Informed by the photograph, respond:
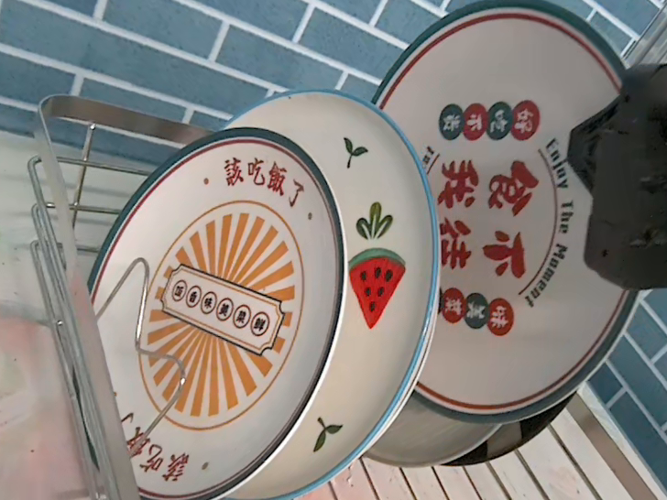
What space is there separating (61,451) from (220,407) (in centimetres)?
9.9

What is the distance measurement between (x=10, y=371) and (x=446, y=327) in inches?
9.61

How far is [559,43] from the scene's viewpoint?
0.949 feet

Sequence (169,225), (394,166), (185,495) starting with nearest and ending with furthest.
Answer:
(185,495), (394,166), (169,225)

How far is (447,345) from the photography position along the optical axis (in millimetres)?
337

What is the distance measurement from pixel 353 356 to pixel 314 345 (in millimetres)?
34

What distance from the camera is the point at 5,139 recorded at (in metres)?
0.508

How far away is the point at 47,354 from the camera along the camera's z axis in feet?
1.257

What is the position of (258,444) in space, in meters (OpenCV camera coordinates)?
(-0.032, 0.082, 0.276)

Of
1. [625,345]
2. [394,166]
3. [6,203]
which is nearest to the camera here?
[394,166]

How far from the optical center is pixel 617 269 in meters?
0.191

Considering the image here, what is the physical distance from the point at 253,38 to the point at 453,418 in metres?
0.370

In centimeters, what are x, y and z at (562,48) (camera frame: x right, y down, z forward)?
(11.0, -8.8, 28.8)

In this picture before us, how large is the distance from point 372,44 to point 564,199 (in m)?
0.366

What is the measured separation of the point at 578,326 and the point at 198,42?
1.335ft

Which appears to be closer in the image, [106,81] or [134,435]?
[134,435]

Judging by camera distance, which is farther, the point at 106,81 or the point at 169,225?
the point at 106,81

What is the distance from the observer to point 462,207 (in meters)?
0.342

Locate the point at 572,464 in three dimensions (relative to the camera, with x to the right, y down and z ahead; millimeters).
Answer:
(227, 192, 547)

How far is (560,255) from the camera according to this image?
0.293 metres

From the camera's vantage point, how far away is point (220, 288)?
1.089ft

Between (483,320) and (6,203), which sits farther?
(6,203)

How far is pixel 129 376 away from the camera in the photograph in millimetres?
349
